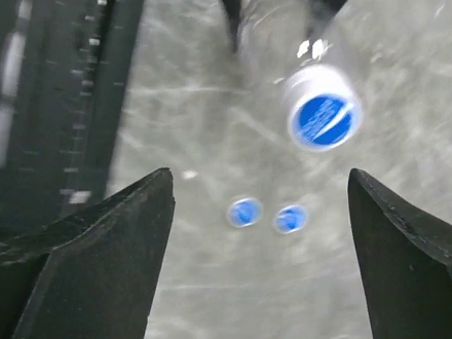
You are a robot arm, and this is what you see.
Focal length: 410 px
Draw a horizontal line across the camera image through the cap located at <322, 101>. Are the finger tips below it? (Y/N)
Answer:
Y
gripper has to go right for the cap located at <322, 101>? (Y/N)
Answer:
Y
